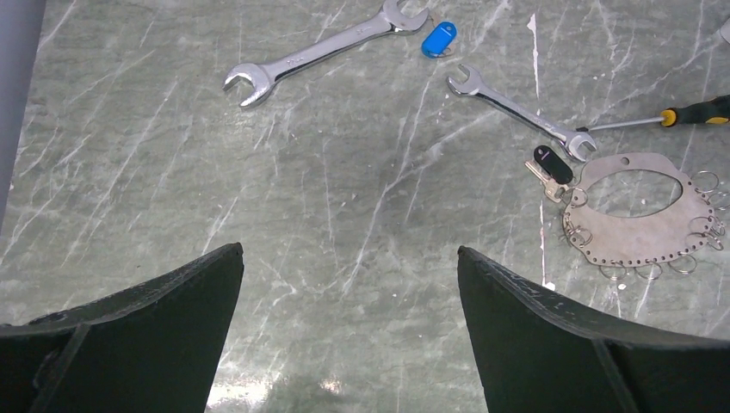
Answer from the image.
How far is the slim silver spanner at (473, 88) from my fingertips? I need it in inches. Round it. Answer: 12
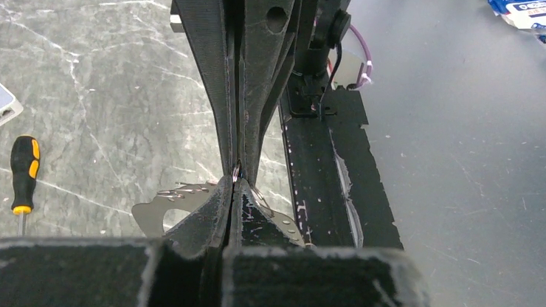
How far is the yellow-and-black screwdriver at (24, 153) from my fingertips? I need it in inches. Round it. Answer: 14
